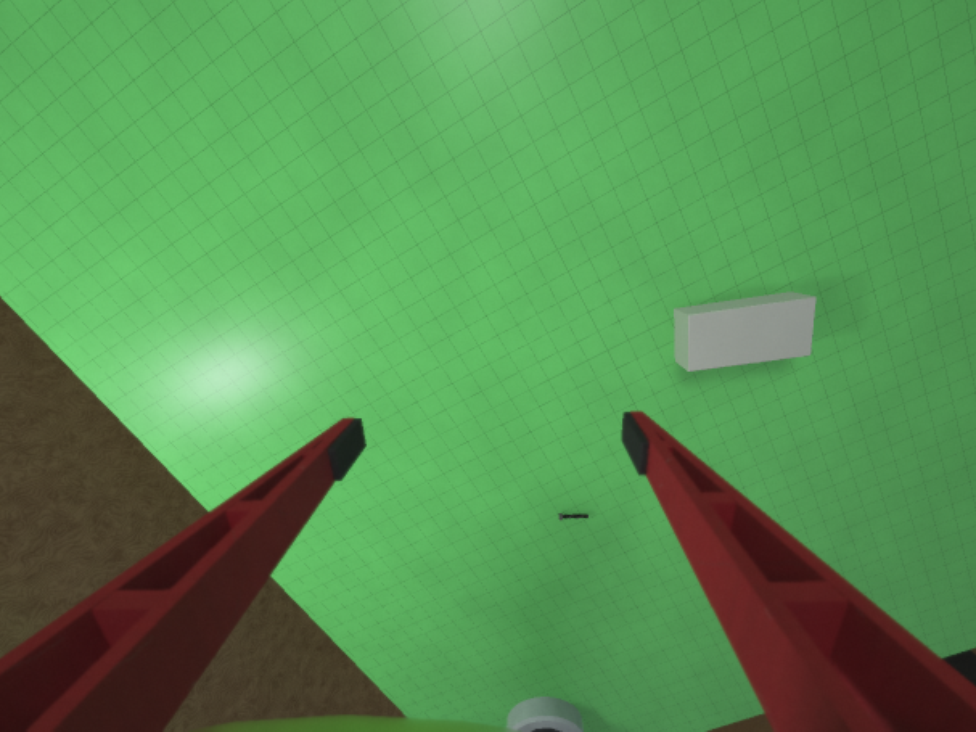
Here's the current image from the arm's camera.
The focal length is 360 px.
Question: Figure out the three-component gripper-frame offset to pixel [943, 47].
A. 28.0 centimeters left; 17.5 centimeters up; 17.4 centimeters forward
B. 28.0 centimeters left; 17.5 centimeters down; 17.4 centimeters forward
C. 28.0 centimeters right; 17.5 centimeters up; 17.4 centimeters forward
D. 28.0 centimeters right; 17.5 centimeters down; 17.4 centimeters forward
Answer: C

Question: What's the along-axis gap between the gripper tips and pixel [158, 385]?
A. 5.4 centimeters
B. 8.0 centimeters
C. 11.7 centimeters
D. 17.2 centimeters
Answer: D

Question: tool tip to pixel [531, 615], in tool frame
A. 2.4 centimeters right; 32.2 centimeters up; 17.0 centimeters forward
B. 2.4 centimeters left; 32.2 centimeters up; 17.0 centimeters forward
C. 2.4 centimeters left; 32.2 centimeters down; 17.0 centimeters forward
D. 2.4 centimeters right; 32.2 centimeters down; 17.0 centimeters forward
Answer: D

Question: Where does the box near [743, 330] sit laterally compared with the fingertips?
A. 17.1 centimeters right
B. 17.1 centimeters left
Answer: A

Question: How much left-right adjustment before the fingers are lined up with pixel [158, 385]?
A. 29.7 centimeters left
B. 29.7 centimeters right
Answer: A

